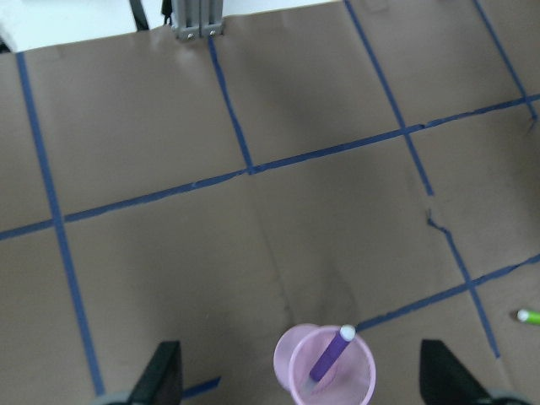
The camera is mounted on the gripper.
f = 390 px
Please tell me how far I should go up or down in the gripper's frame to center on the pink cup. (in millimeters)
Down: 171 mm.
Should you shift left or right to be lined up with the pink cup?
Right.
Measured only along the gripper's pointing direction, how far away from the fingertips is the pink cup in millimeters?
About 258 mm.
